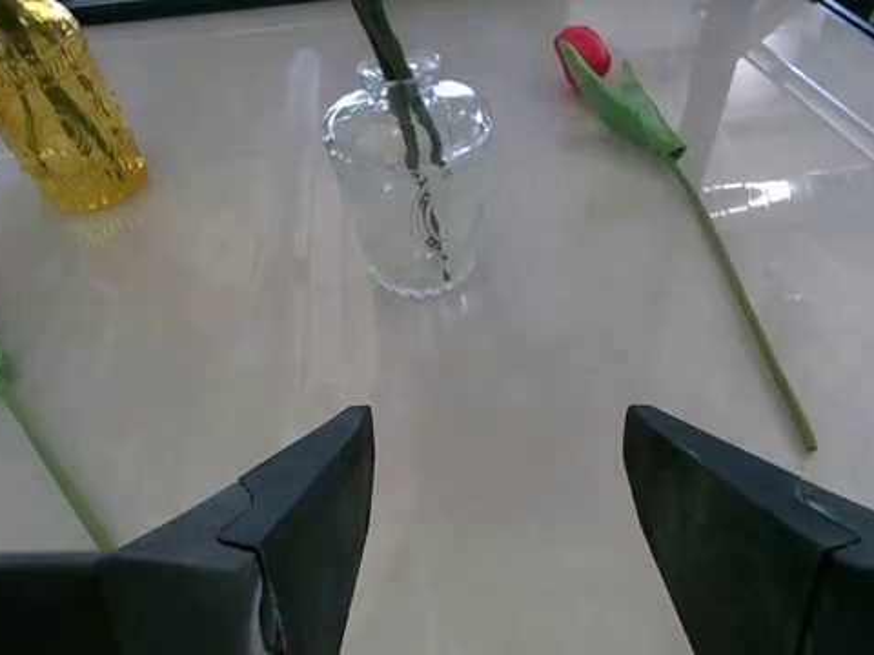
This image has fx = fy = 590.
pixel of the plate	Can't see any plate.
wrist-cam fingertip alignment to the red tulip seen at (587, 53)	Right: 8 centimeters; up: 10 centimeters.
